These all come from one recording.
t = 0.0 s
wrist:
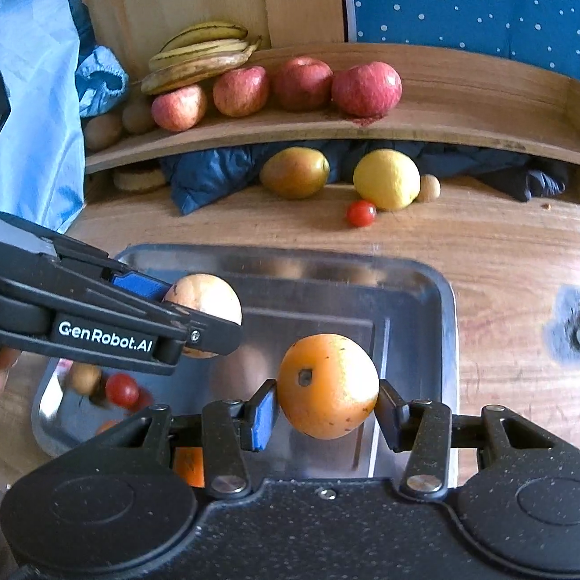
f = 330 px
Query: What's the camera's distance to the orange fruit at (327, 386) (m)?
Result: 0.115 m
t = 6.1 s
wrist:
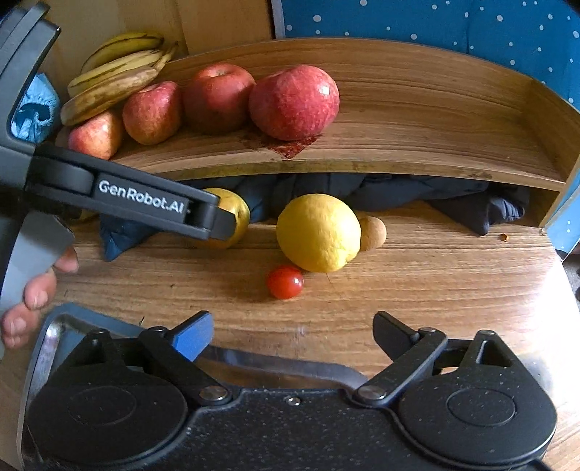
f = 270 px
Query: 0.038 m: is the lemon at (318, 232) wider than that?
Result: yes
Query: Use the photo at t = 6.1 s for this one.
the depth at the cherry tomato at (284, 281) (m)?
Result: 0.181 m
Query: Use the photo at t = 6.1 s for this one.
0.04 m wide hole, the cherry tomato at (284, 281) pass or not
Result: yes
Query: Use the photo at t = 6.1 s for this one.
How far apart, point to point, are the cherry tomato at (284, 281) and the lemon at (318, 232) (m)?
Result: 0.040 m
